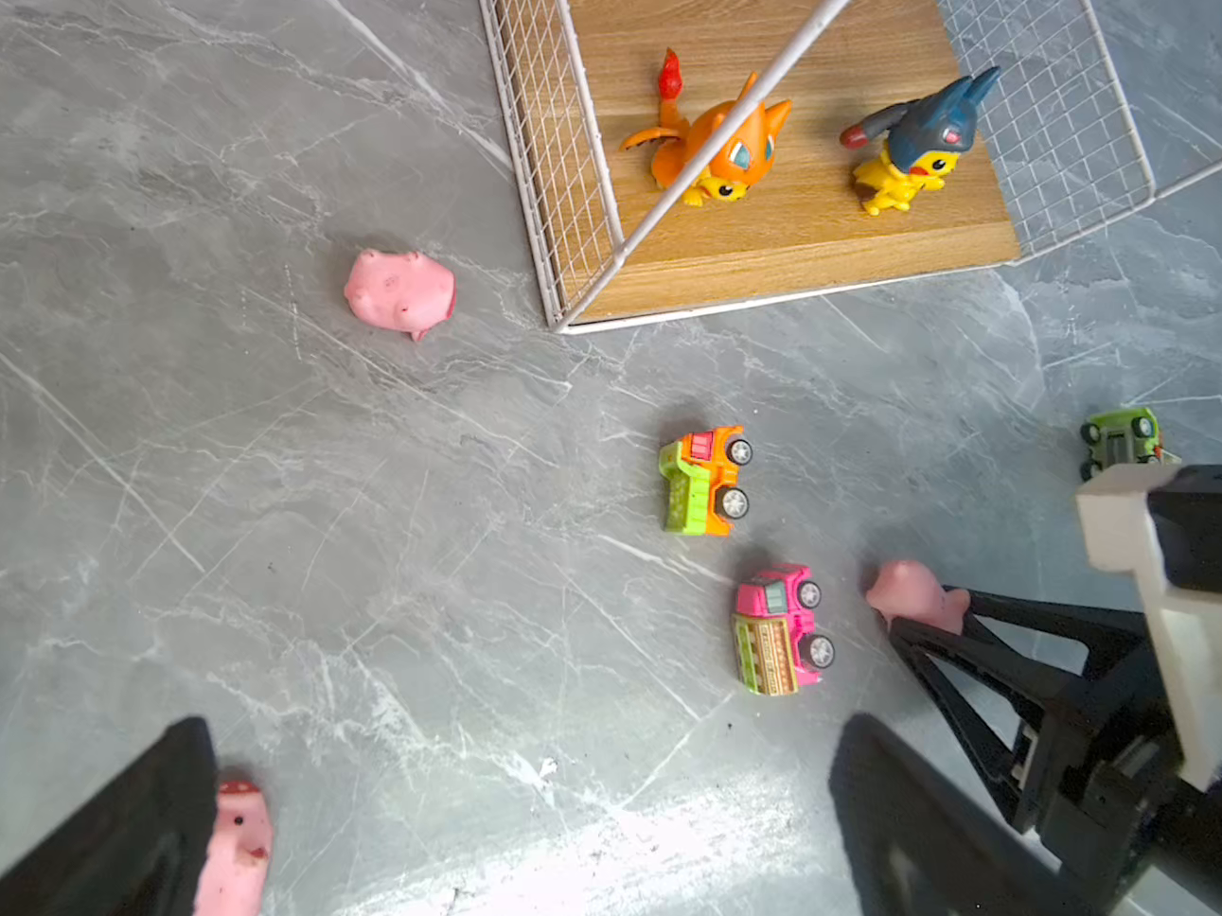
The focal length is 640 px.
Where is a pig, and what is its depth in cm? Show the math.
Position in the image: (404, 289)
Edges: (351, 272), (453, 309)
Apparent span = sqrt((453 - 351)^2 + (309 - 272)^2) = 109 px
Physical span ≈ 4.4 cm
Depth = focal length * physical span / apparent span = 640 * 4.4 / 109 = 25.8 cm
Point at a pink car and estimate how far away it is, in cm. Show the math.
Position in the image: (783, 651)
Edges: (736, 640), (814, 623)
Apparent span = sqrt((814 - 736)^2 + (640 - 623)^2) = 80 px
Physical span ≈ 3.4 cm
Depth = focal length * physical span / apparent span = 640 * 3.4 / 80 = 27.2 cm
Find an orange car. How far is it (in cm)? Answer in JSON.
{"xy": [700, 462], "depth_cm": 28.3}
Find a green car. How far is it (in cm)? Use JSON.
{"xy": [1124, 438], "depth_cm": 35.8}
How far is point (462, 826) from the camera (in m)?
0.25
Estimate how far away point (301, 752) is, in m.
0.24
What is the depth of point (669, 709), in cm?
28.1
